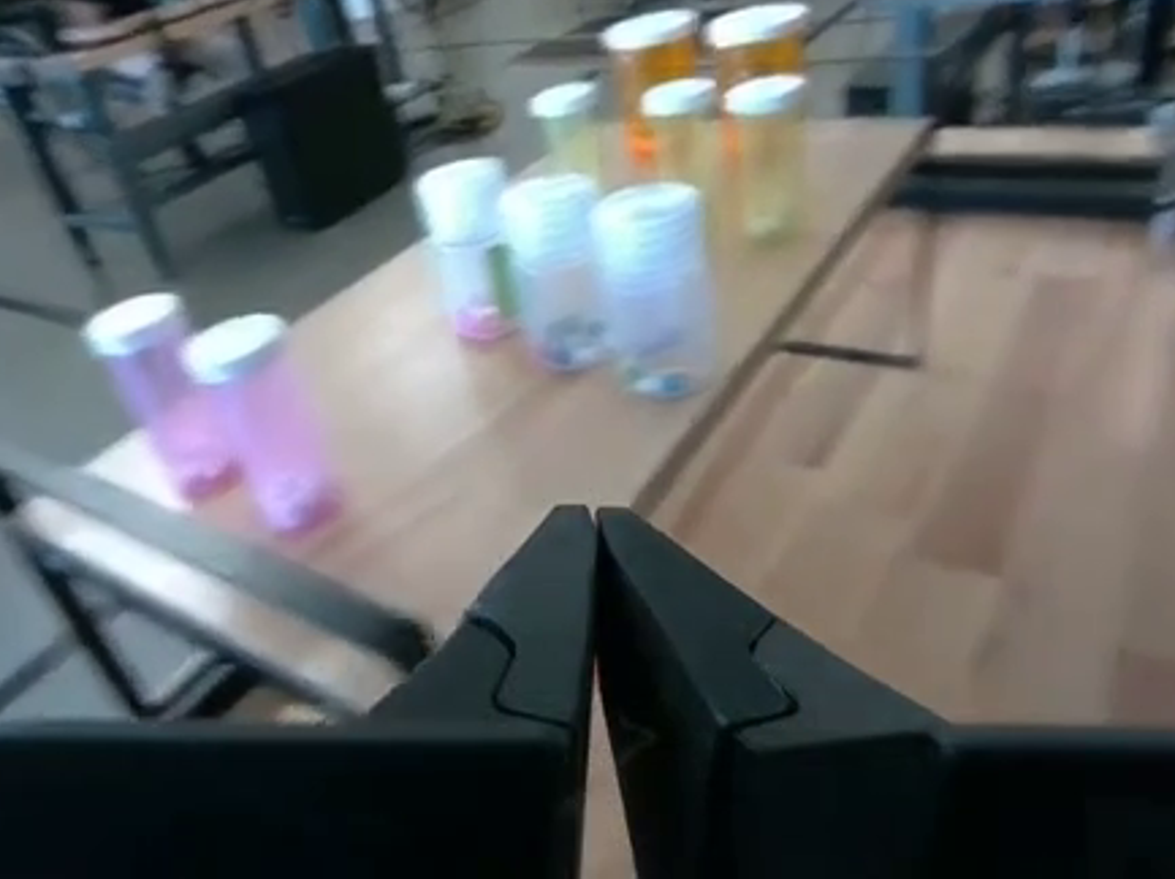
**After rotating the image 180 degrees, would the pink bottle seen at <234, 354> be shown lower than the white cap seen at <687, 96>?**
no

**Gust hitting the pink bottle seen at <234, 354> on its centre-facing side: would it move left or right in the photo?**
left

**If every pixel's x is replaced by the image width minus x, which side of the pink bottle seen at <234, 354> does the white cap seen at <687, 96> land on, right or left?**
left

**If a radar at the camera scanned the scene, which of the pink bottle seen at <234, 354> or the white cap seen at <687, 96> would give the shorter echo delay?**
the pink bottle

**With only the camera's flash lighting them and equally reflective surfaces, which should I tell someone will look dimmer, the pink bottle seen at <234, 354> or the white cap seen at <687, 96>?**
the white cap

